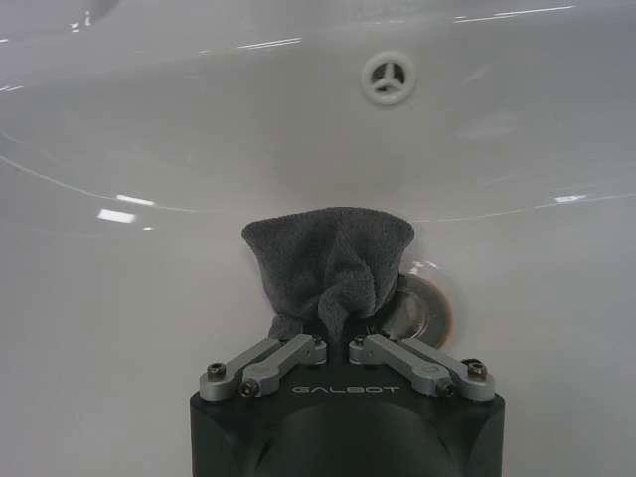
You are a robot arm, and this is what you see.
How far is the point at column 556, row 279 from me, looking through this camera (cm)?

22.1 centimeters

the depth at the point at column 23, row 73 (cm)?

22.8 centimeters

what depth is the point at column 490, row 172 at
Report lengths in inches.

8.9 inches

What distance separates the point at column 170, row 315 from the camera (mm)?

244 millimeters

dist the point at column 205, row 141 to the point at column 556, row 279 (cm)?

22.2 centimeters

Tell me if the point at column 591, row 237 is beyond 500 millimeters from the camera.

no

